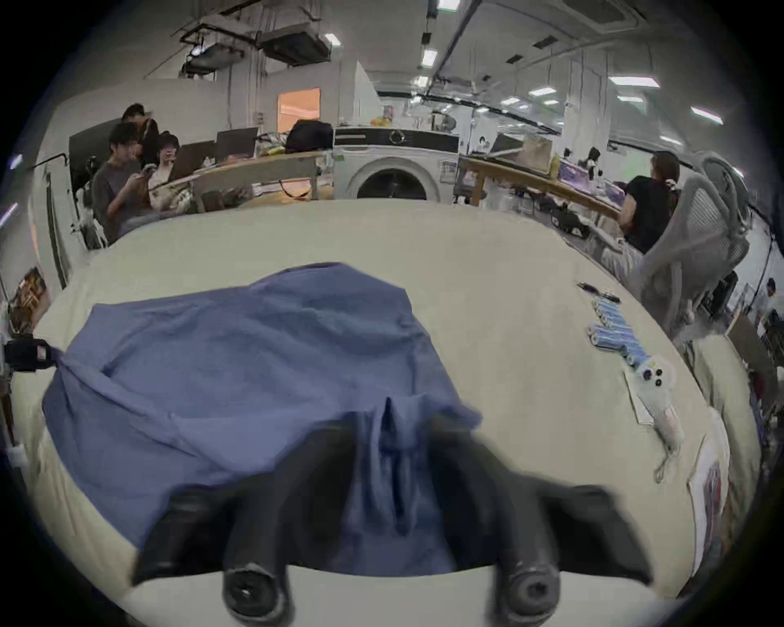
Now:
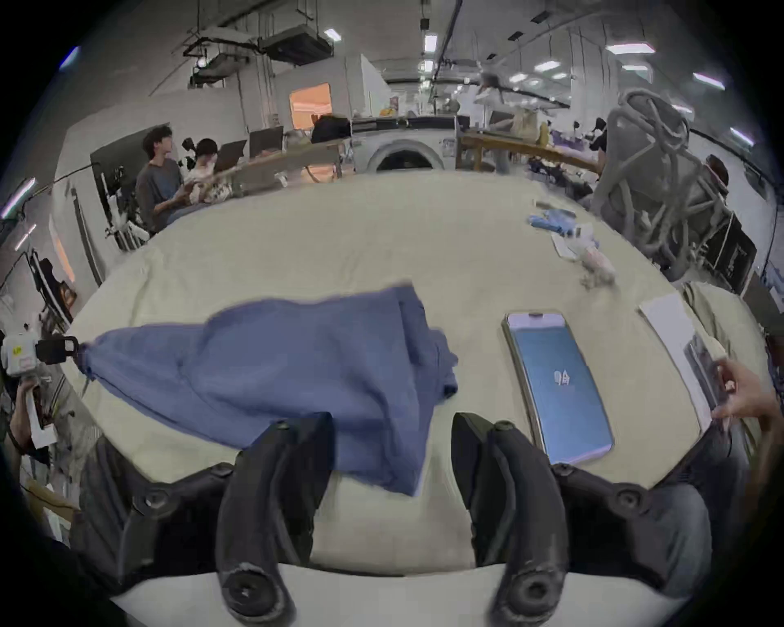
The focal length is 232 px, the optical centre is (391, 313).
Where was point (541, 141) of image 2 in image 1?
[551, 175]
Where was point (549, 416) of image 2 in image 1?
out of view
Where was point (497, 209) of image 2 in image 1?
[543, 300]
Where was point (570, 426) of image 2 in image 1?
out of view
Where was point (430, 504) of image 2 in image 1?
out of view
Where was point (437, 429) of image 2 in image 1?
out of view
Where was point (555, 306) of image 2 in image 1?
out of view
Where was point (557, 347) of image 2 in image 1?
out of view
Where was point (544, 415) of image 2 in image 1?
out of view
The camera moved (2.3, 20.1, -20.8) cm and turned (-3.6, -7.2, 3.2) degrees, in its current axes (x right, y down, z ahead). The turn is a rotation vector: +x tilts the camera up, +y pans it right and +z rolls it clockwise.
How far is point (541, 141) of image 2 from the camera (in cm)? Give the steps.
Same point in image 1: (551, 175)
Lens distortion: too large to triangulate
Estimated depth ≈ 95.6 cm
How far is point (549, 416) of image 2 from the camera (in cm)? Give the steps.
Same point in image 1: out of view, so can't triangulate
Estimated depth ≈ 14.4 cm
